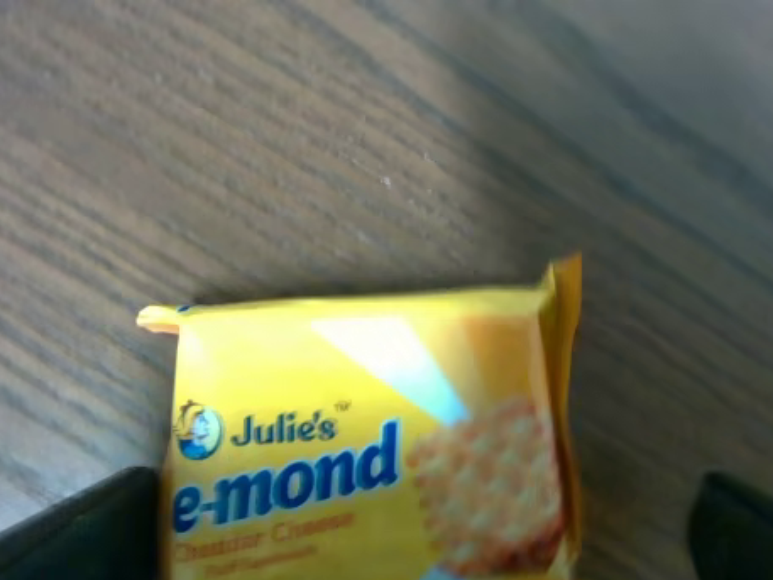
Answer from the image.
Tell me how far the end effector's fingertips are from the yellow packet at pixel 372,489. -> Estimated at 1.3 centimetres.
